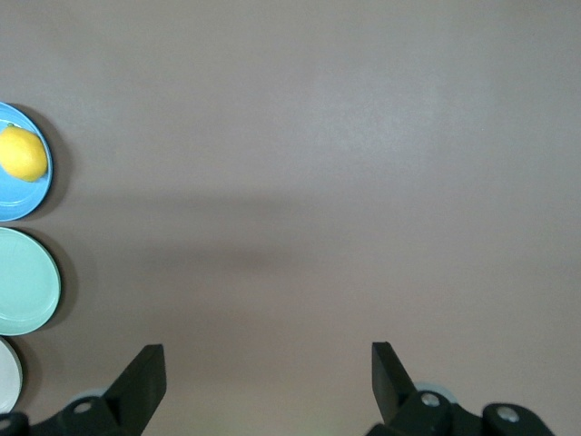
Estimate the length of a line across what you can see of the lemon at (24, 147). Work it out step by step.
True size ≈ 7.8 cm
Endpoints: (24, 129), (24, 180)
Apparent size = 180 - 129 = 51 px
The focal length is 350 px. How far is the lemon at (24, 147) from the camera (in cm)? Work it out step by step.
Depth = focal length * true size / apparent size = 350 * 7.8 / 51 = 53.5 cm
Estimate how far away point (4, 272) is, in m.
0.617
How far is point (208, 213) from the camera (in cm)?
59.0
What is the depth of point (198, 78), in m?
0.552
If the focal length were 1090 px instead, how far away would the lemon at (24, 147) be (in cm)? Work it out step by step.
Depth = focal length * true size / apparent size = 1090 * 7.8 / 51 = 166.7 cm
